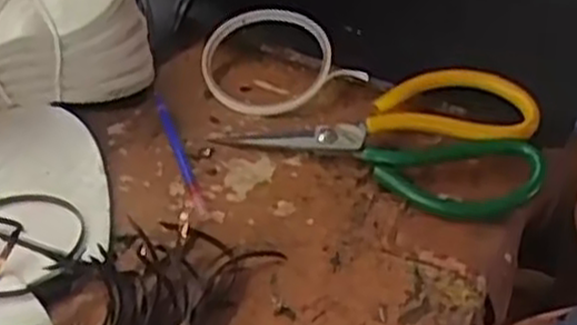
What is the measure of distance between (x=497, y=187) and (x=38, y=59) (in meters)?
0.274

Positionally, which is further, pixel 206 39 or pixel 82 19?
pixel 206 39

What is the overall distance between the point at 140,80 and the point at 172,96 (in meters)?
0.022

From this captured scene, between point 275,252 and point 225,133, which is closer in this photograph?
point 275,252

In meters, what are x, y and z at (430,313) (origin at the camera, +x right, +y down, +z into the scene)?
(0.072, 0.076, 0.412)

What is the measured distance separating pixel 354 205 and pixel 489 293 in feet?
0.292

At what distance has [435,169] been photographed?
18.57 inches

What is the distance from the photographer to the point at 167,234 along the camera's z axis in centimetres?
43.9

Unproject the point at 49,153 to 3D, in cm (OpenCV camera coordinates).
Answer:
(-13.9, -0.5, 47.7)

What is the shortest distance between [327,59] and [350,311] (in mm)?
196

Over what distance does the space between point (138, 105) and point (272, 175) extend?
0.104 m

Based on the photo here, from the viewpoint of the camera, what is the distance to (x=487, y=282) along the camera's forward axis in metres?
0.432

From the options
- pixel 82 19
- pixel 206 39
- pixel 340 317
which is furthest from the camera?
pixel 206 39

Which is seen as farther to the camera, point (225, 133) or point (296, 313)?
point (225, 133)

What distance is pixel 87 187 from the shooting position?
457 mm

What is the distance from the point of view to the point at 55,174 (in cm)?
46.5

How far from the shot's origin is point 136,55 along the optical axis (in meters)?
0.510

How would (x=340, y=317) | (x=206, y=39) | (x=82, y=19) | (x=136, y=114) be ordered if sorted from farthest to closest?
(x=206, y=39), (x=136, y=114), (x=82, y=19), (x=340, y=317)

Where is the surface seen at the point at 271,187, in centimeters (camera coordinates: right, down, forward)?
(-1.0, 1.4, 47.3)

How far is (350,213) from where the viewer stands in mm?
461

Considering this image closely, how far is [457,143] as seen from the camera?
1.598 feet

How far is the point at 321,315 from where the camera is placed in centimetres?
40.5

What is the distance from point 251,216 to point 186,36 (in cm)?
16.9
